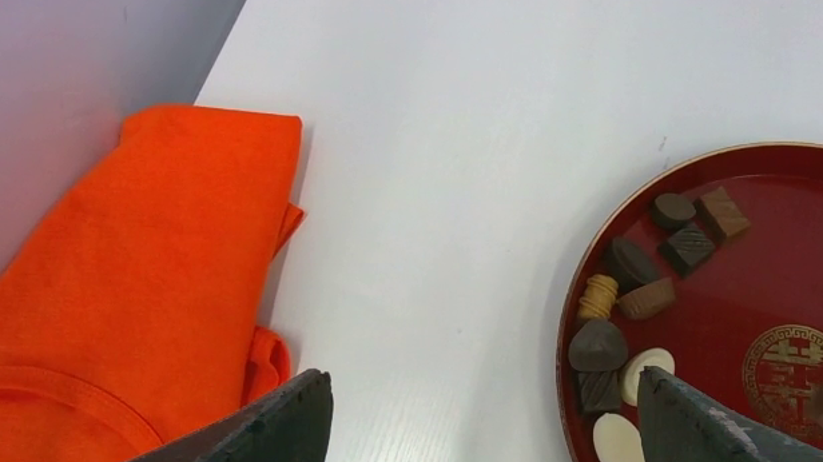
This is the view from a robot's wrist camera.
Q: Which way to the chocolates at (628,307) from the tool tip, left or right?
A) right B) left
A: A
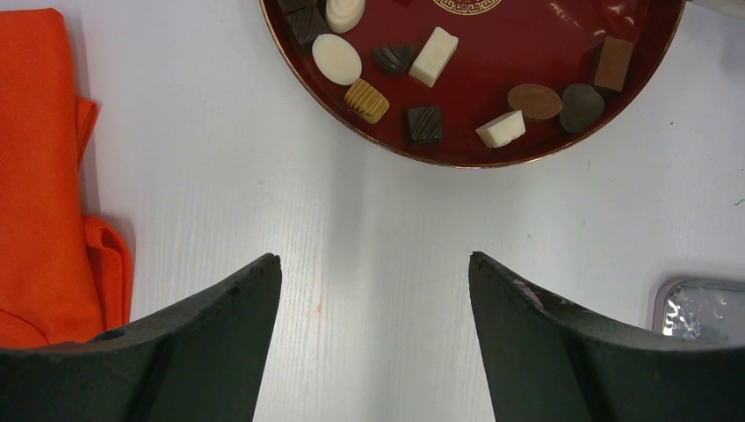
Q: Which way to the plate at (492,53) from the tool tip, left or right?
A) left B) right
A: B
